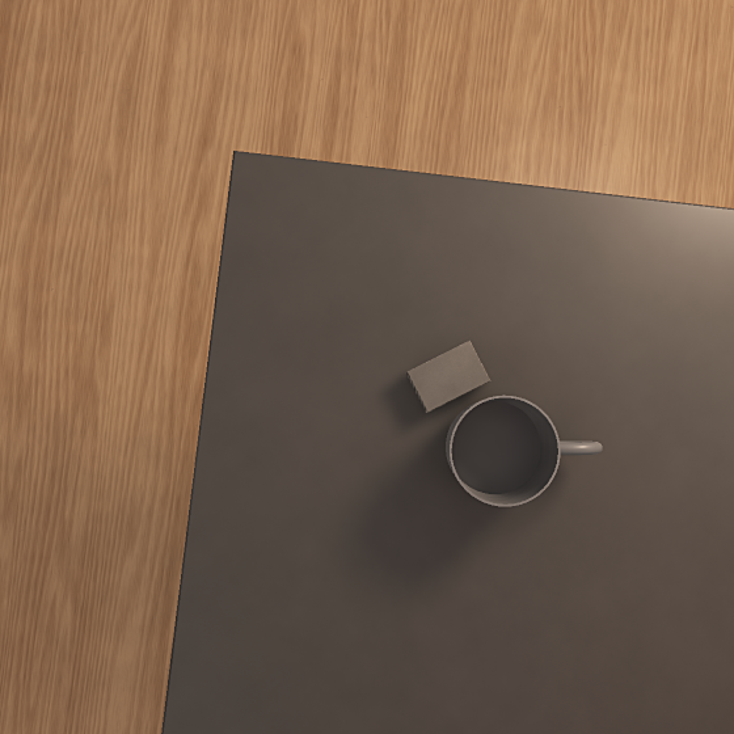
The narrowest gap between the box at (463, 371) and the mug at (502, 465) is 1.1 cm.
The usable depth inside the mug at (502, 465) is 6.7 cm.
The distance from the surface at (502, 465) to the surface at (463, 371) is 8.9 cm.
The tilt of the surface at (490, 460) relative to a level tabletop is 0 deg.
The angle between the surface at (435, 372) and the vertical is 90 deg.
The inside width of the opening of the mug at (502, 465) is 8.4 cm.
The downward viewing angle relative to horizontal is 88 deg.
